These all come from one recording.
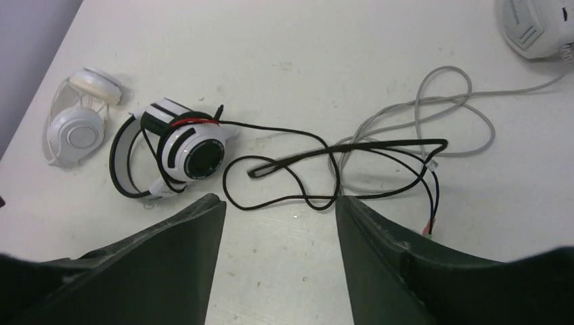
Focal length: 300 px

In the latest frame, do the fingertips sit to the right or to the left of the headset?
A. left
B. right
B. right
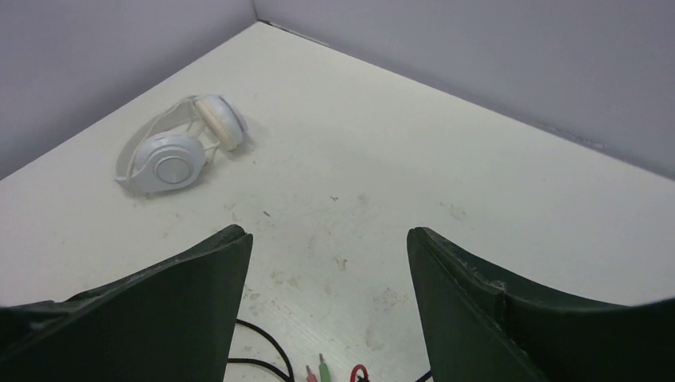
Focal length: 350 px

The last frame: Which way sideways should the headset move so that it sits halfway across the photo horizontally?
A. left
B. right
B. right
